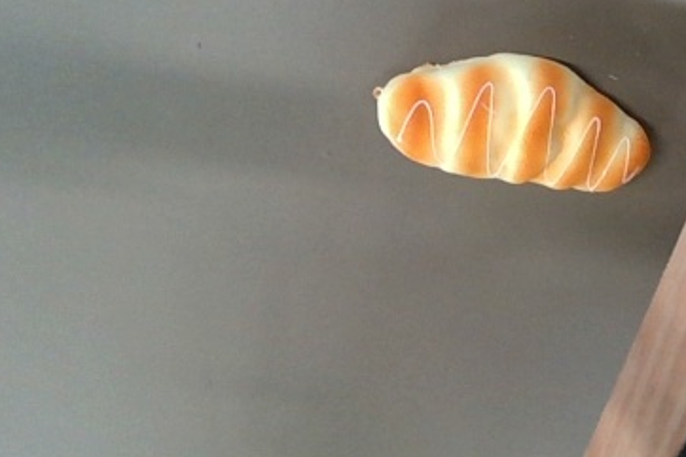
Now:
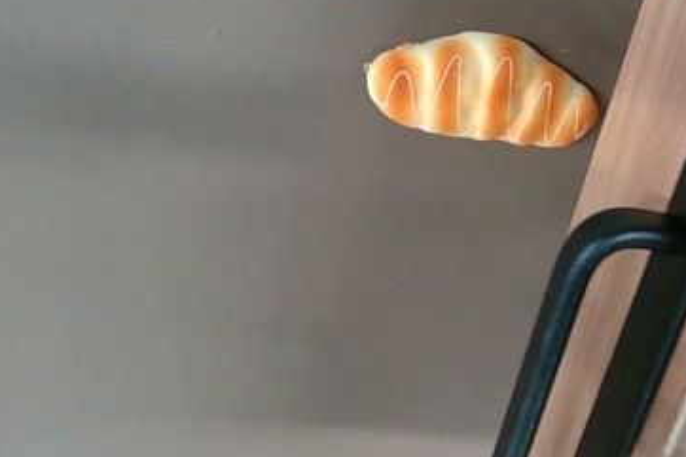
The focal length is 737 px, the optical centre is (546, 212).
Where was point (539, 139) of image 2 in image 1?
[581, 183]
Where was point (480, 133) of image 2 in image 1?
[512, 175]
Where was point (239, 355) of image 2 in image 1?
[216, 417]
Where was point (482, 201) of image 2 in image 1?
[507, 249]
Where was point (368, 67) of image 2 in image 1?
[379, 92]
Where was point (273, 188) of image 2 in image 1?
[261, 229]
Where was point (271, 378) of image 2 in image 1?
[253, 443]
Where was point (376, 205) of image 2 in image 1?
[382, 251]
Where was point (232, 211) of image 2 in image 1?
[210, 255]
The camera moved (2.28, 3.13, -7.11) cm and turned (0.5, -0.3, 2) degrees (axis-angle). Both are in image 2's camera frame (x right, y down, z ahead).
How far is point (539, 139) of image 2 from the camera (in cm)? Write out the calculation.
In image 1: (581, 183)
Lens distortion: small
With the camera's turn undone = (581, 183) rotated by (-0.5, 0.3, -2) degrees = (584, 188)
Parallax in y = 188 - 139 = 49 px
Pixels from centre = 188 - 212 = -24 px
Depth = (focal length * move down - pixels from centre * move ahead) / parallax = (737 * 3.13 - (-24) * (-7.11)) / 49 = (2306.81 - 170.64) / 49 = 2136.17 / 49 = 43.6 cm
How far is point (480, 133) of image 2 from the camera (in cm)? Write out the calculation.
In image 1: (512, 175)
Lens distortion: small
With the camera's turn undone = (512, 175) rotated by (-0.5, 0.3, -2) degrees = (515, 183)
Parallax in y = 183 - 133 = 50 px
Pixels from centre = 183 - 212 = -29 px
Depth = (focal length * move down - pixels from centre * move ahead) / parallax = (737 * 3.13 - (-29) * (-7.11)) / 50 = (2306.81 - 206.19) / 50 = 2100.62 / 50 = 42.0 cm
